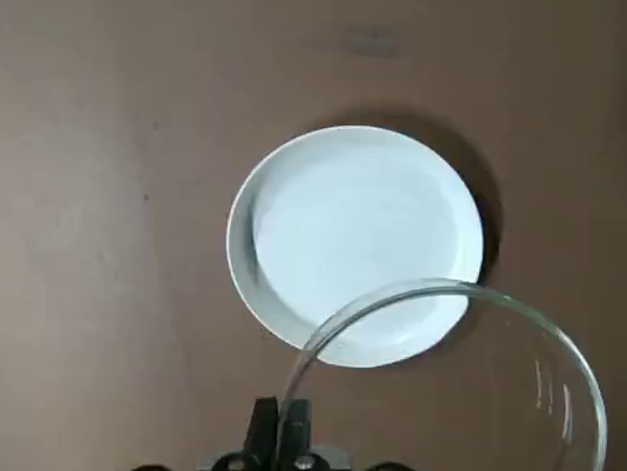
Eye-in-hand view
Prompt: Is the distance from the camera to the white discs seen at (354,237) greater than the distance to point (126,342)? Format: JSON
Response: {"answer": false}

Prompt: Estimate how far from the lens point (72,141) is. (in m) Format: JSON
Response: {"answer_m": 0.354}

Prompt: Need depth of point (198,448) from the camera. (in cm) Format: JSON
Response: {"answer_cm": 45.7}

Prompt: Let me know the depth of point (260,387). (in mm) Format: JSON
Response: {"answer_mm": 422}

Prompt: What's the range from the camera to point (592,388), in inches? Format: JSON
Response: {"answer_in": 14.9}

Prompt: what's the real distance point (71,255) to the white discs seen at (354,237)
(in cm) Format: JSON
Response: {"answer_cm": 23.1}

